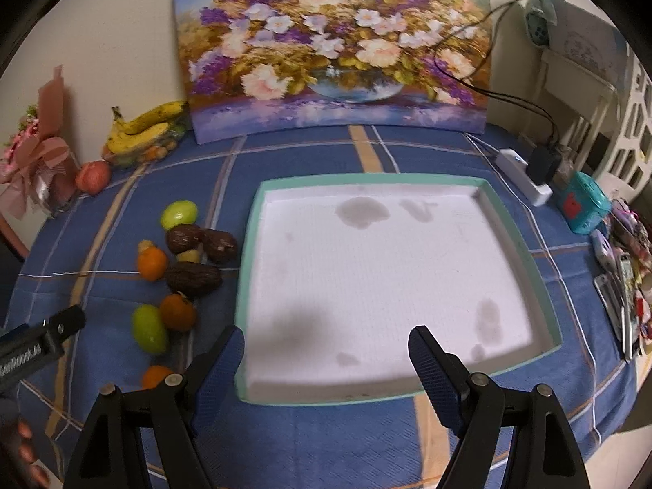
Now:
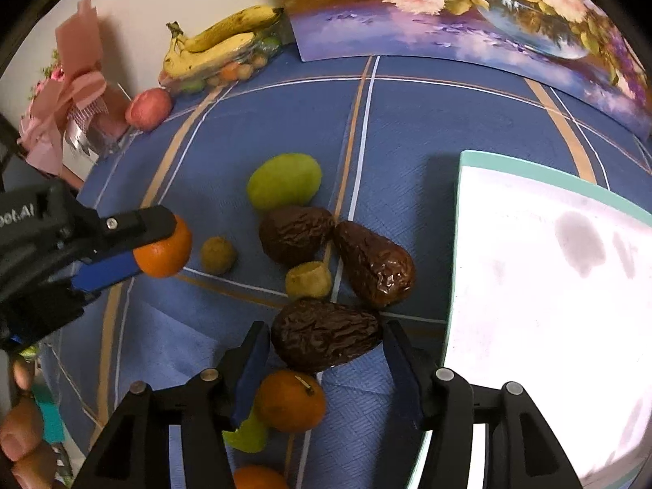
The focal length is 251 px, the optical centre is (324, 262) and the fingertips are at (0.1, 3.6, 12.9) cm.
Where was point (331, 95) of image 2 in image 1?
[210, 167]
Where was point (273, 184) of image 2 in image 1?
[172, 216]
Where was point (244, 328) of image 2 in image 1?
[157, 293]
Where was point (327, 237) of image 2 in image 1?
[199, 238]
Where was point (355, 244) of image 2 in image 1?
[208, 234]
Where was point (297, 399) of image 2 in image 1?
[179, 305]
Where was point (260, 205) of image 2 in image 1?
[166, 227]
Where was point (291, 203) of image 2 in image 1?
[181, 225]
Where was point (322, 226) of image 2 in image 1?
[195, 232]
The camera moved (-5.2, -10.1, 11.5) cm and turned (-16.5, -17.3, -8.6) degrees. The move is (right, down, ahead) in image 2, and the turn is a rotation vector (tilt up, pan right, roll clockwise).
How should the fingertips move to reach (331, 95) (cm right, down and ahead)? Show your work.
Same point in image 1: (210, 167)
Lens distortion: too large to triangulate
Depth by eye ≈ 20.5 cm
Right of the camera ≈ 0.7 cm
Down from the camera ≈ -16.2 cm
Offset = (right, down, depth) − fingertips = (0.7, -16.2, 20.5) − (0.1, 3.6, 12.9) = (0.6, -19.8, 7.6) cm
Would closing now pinch that exact spot? no
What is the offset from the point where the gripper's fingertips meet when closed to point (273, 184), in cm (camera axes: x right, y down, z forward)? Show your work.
Same point in image 1: (172, 216)
Lens distortion: too large to triangulate
Depth by eye ≈ 14.5 cm
Right of the camera ≈ -3.1 cm
Down from the camera ≈ -4.7 cm
Offset = (right, down, depth) − fingertips = (-3.1, -4.7, 14.5) − (0.1, 3.6, 12.9) = (-3.2, -8.3, 1.6) cm
Would closing now pinch that exact spot? no
